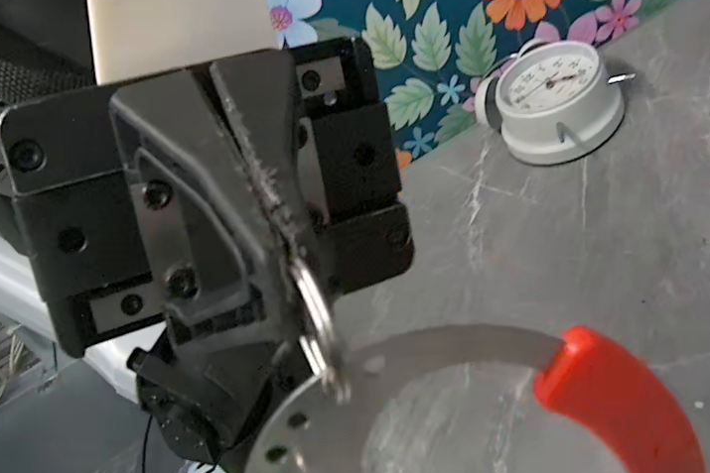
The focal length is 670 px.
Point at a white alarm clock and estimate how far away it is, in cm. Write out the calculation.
Location: (553, 96)
Opposite edges: (505, 143), (603, 62)
Apparent size = √((603 - 505)² + (143 - 62)²) = 127 px
Physical size ≈ 11.0 cm
Distance = focal length · physical size / apparent size = 670 · 11.0 / 127 = 58.0 cm
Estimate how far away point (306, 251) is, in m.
0.110
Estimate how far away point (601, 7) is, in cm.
78.4
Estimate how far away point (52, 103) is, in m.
0.160
